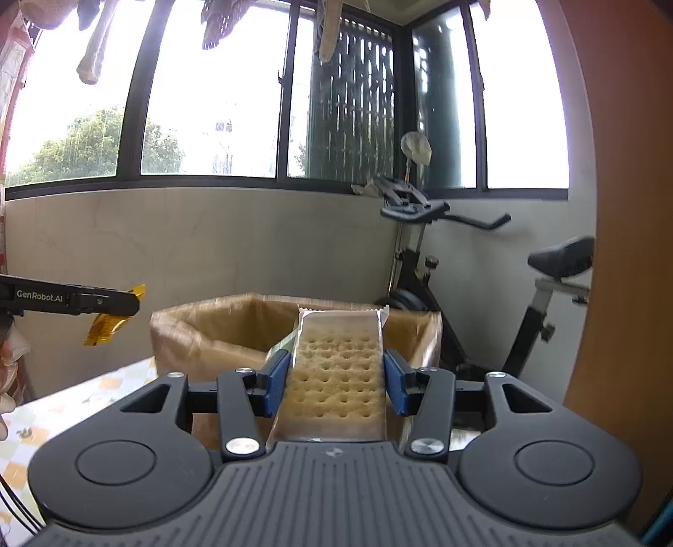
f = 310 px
<question>Range to the surface at (x=282, y=167)? A rough figure will do. Tell me briefly.</question>
<answer>The surface at (x=282, y=167) has a depth from the camera of 5 ft.</answer>
<question>Range to the surface at (x=281, y=164)? A rough figure will do. Tell me briefly.</question>
<answer>The surface at (x=281, y=164) has a depth from the camera of 5 ft.</answer>
<question>Range to the surface at (x=119, y=105)? A rough figure will do. Tell me briefly.</question>
<answer>The surface at (x=119, y=105) has a depth from the camera of 3 ft.</answer>
<question>Range to the surface at (x=222, y=271)? A rough figure will do. Tell me briefly.</question>
<answer>The surface at (x=222, y=271) has a depth from the camera of 4 ft.</answer>
<question>Range to the surface at (x=271, y=17)? A rough figure will do. Tell me briefly.</question>
<answer>The surface at (x=271, y=17) has a depth from the camera of 4 ft.</answer>
